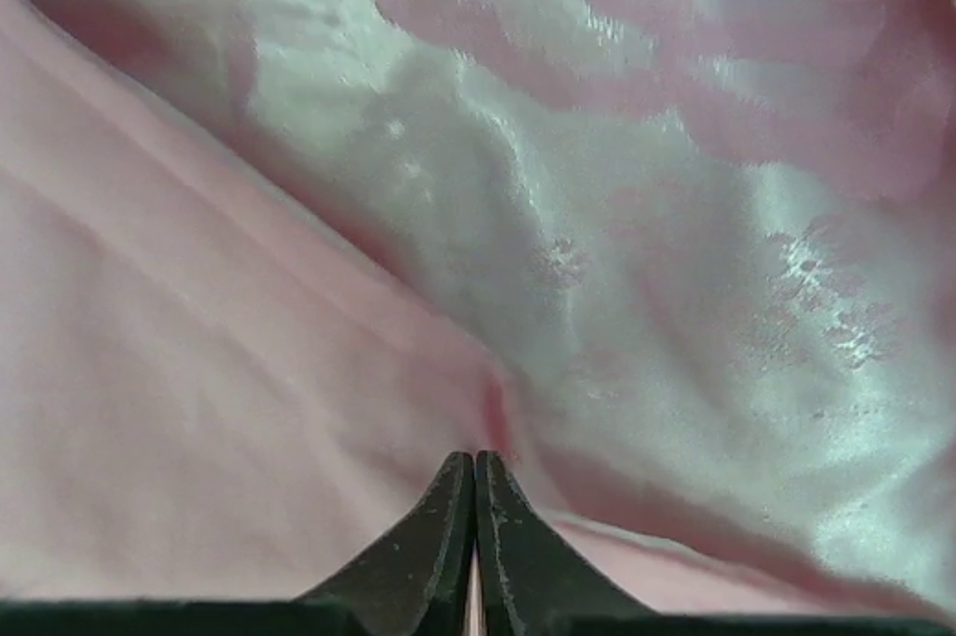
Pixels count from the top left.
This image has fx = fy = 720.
1. What's the range from the camera to the pink fabric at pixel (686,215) (millimetres)? Roughly is fine. Format: JSON
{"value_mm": 141}
2. need to line the fingers up with the pink fabric, which way, left or right? Format: JSON
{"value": "right"}
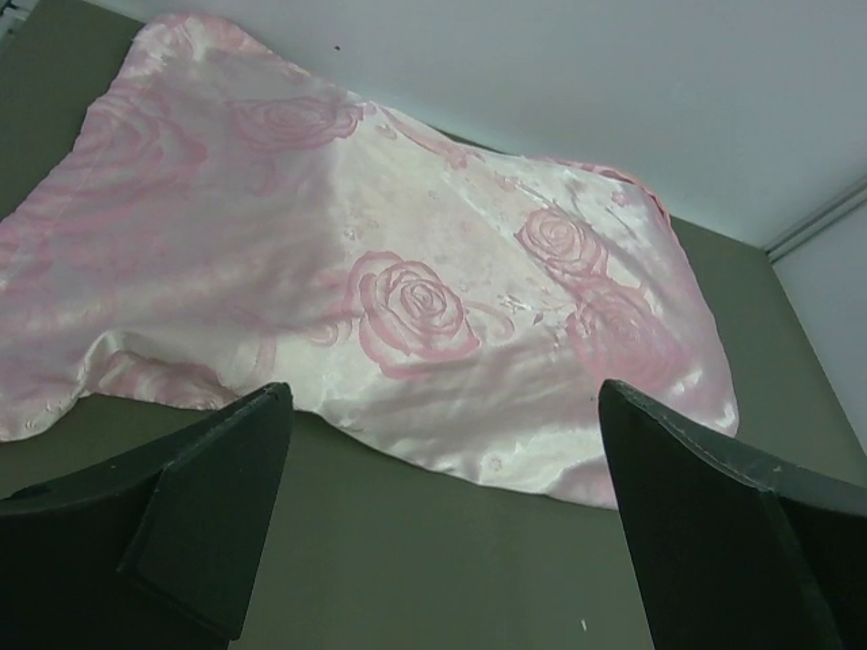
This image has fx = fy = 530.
3. What's the range from the camera to the pink fabric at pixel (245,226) (millimetres)? Roughly is fine. Format: JSON
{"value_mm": 429}
4. need to line the fingers up with the pink fabric, which way, left or right? Format: JSON
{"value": "left"}
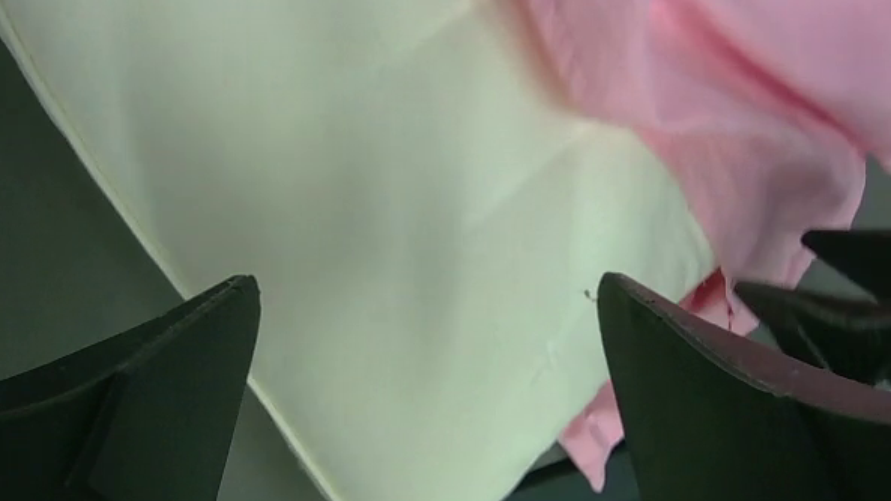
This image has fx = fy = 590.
5. What's the range from the camera to the pillow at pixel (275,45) (millimetres)? Roughly is fine. Format: JSON
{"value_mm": 249}
6. need to line the fingers up with the pillow, which way, left or right? Format: JSON
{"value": "left"}
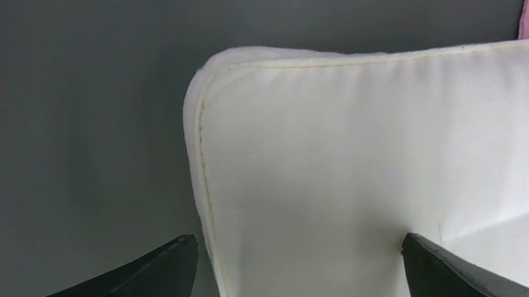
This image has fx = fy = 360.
7. What's the range from the camera to the pillow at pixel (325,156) (millimetres)? Roughly is fine. Format: JSON
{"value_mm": 147}
8. need to line the fingers up with the pillow, which way, left or right? Format: JSON
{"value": "right"}
